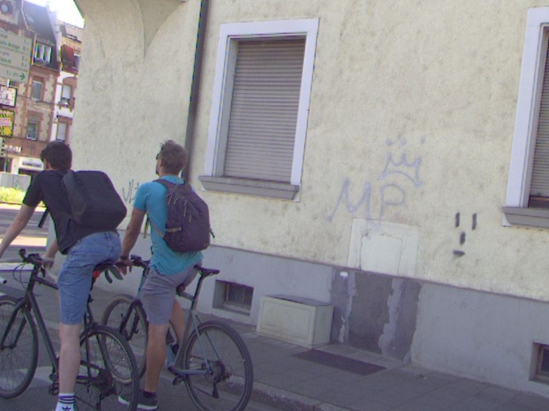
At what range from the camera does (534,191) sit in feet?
21.9

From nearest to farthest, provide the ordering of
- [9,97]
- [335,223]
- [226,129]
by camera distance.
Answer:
1. [335,223]
2. [226,129]
3. [9,97]

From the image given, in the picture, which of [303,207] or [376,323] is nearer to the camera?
[376,323]

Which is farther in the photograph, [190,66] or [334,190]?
[190,66]

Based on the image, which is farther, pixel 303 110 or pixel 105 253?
pixel 303 110

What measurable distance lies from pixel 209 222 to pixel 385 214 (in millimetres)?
2907

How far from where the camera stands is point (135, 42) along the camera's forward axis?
9.93 m

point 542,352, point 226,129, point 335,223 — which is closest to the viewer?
point 542,352

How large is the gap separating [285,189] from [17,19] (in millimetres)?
62699

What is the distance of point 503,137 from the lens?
22.1 ft

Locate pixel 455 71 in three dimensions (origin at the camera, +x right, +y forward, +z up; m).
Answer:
(1.89, 7.10, 1.35)

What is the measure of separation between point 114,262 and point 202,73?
16.7ft

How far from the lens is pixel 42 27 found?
70546 millimetres

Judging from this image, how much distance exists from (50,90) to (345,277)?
215 feet

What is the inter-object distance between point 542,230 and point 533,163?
0.68m

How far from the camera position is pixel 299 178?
8151 millimetres

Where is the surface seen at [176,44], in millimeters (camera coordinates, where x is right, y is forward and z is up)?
(-1296, 9525, 2085)

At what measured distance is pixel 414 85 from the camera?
736cm

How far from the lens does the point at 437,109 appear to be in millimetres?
7167

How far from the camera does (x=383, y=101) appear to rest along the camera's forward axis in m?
7.56

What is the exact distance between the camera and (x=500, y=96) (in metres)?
6.77

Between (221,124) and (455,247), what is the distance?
3.54 m

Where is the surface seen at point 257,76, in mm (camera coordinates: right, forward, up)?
(-191, 8881, 1572)
